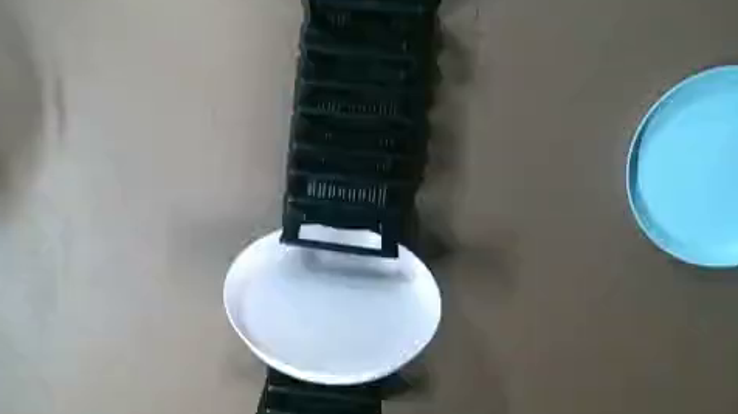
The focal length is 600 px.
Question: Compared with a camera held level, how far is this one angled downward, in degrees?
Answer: 81

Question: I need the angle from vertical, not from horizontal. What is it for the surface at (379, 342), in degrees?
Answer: 11

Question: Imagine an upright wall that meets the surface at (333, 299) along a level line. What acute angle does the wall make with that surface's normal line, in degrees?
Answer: 57

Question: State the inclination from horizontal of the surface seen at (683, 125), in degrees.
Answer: 1

